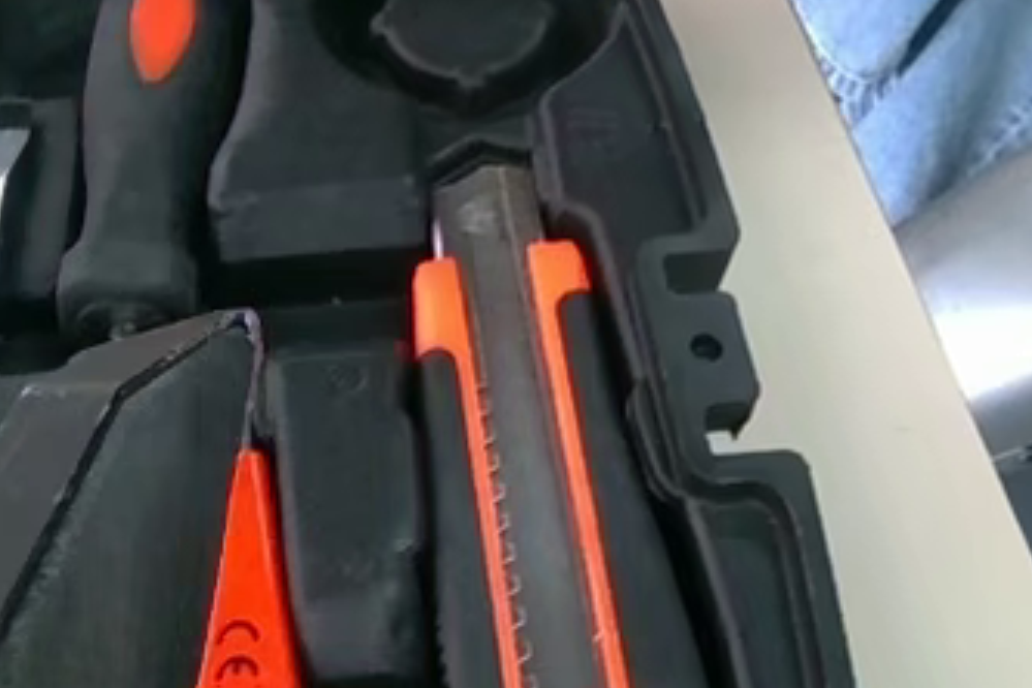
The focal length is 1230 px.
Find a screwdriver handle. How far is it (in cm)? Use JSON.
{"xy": [162, 69], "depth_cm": 21.3}
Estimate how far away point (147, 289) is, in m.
0.19
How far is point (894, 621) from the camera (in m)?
0.18
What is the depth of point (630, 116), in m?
0.21
